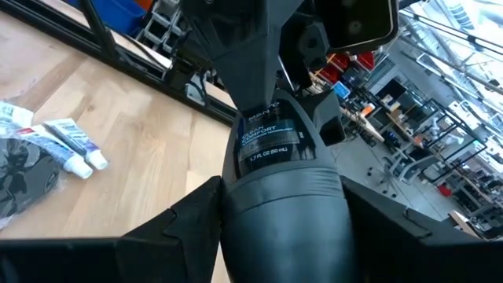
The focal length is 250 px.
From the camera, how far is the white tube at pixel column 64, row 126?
35.0 centimeters
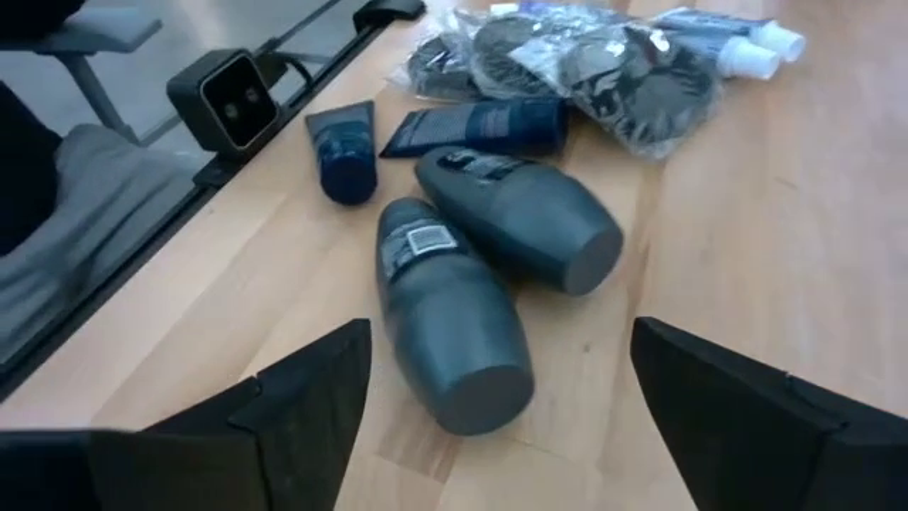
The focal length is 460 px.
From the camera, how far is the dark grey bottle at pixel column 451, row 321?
14.3 centimeters
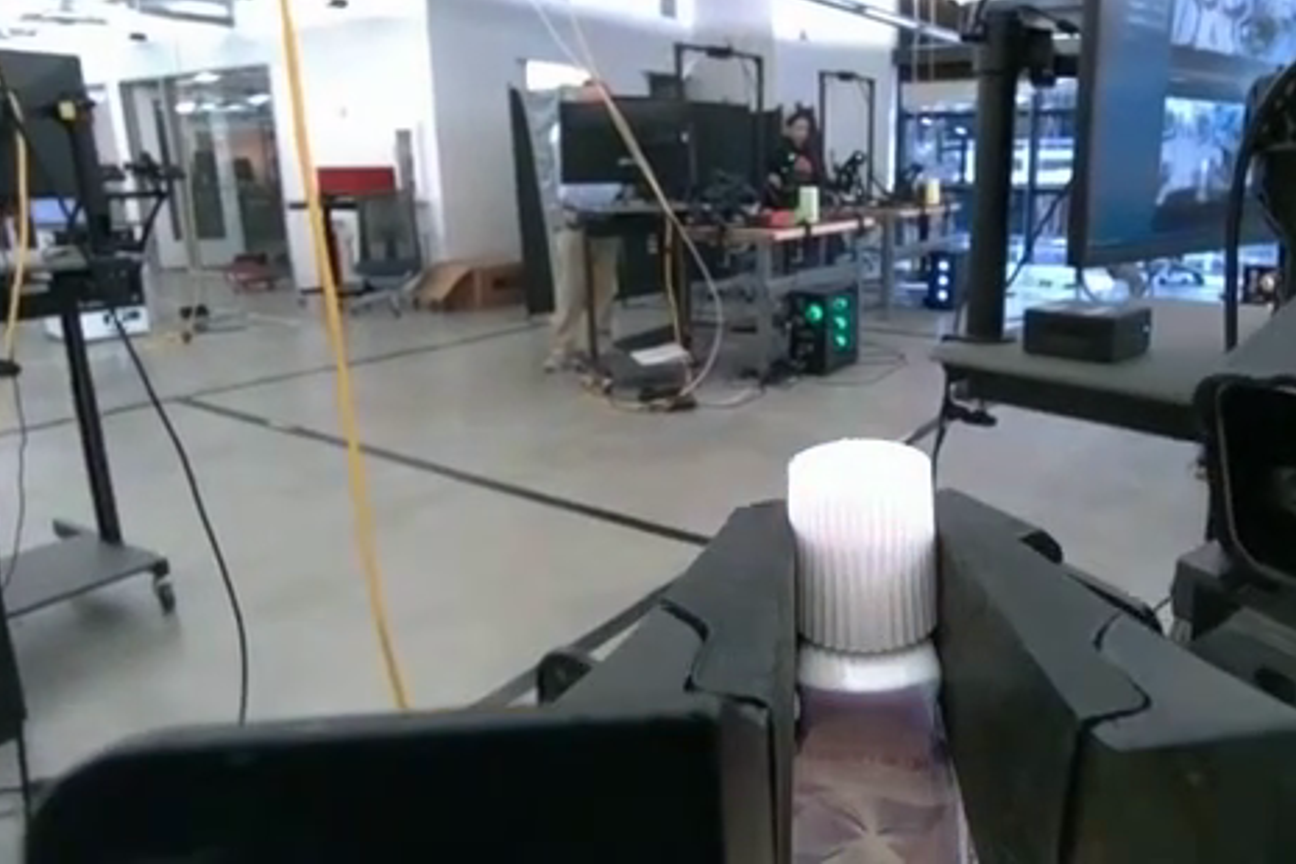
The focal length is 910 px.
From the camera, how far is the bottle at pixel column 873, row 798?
9.5 centimeters
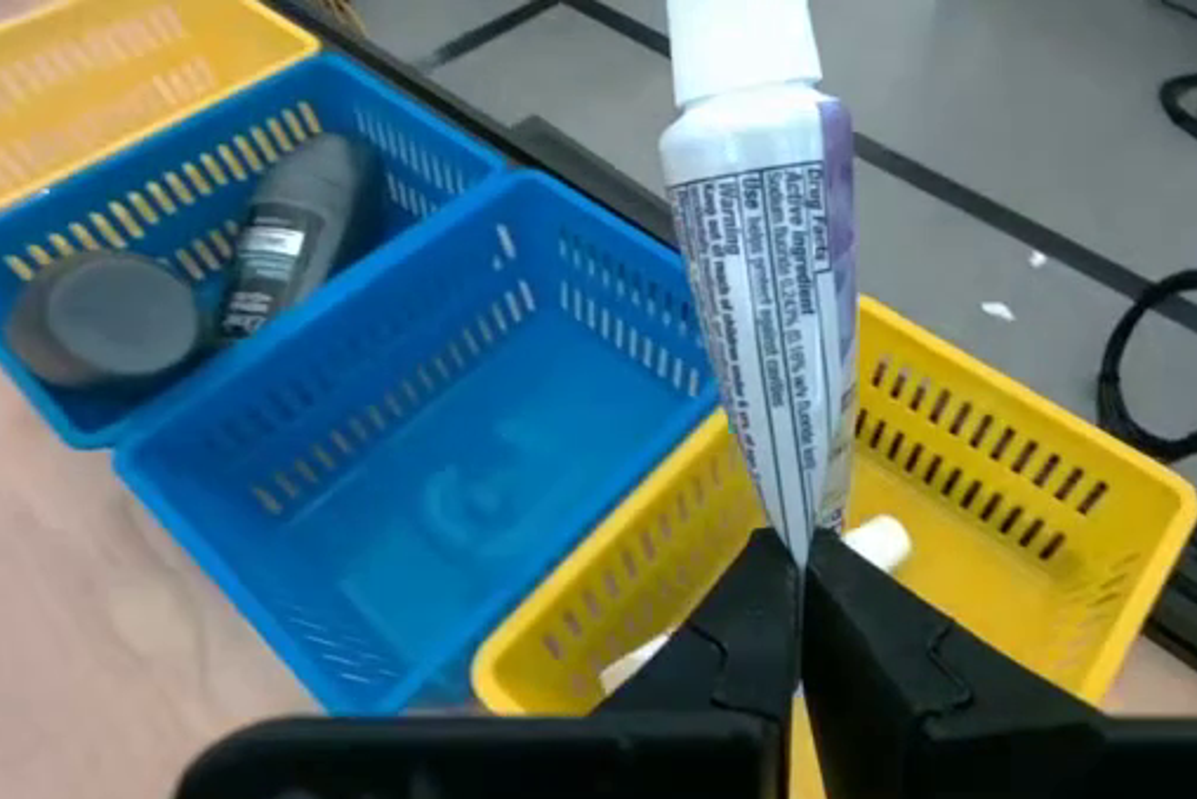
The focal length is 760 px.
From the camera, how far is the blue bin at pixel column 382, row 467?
26.2 centimeters
